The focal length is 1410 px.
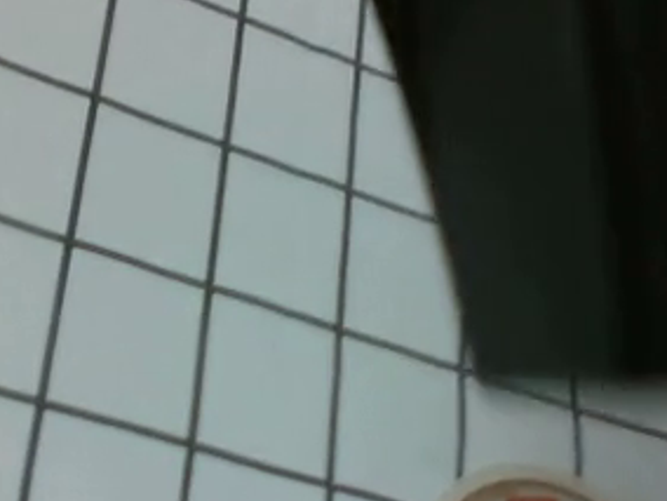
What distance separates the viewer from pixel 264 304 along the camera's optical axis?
0.397 meters

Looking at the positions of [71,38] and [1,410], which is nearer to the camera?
[1,410]

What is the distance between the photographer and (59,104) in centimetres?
39.5

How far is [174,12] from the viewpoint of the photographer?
429mm

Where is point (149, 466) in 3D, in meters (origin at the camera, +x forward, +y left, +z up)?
(0.358, 0.047, -0.055)

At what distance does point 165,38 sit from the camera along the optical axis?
1.388 ft

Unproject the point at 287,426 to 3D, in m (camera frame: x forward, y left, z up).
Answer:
(0.383, 0.012, -0.048)

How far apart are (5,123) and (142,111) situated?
0.137ft

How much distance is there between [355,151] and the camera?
437 mm

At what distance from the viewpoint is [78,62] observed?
1.328ft

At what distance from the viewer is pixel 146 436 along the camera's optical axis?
0.362 meters

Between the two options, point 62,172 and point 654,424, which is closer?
point 62,172

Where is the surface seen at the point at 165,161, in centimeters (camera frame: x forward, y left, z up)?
(40.3, 4.8, 2.5)

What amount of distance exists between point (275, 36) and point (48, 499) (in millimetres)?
170

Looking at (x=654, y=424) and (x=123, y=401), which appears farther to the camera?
(x=654, y=424)

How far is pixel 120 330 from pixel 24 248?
0.109 feet

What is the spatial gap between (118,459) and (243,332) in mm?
54

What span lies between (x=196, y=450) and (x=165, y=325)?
3.5 centimetres

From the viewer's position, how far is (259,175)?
41.6cm

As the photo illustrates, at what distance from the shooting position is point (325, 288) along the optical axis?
1.341 ft
